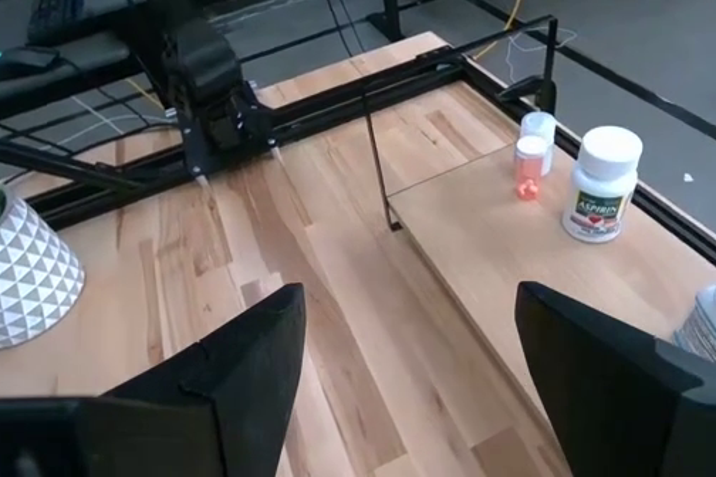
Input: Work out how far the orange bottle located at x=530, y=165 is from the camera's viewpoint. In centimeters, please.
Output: Close to 44.0 cm.
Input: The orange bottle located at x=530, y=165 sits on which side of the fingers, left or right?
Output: I'd say right.
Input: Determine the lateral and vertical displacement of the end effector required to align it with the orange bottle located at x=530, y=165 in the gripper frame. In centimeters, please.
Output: It's 13.7 cm right and 4.9 cm down.
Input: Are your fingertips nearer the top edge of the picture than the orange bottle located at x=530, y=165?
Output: No.
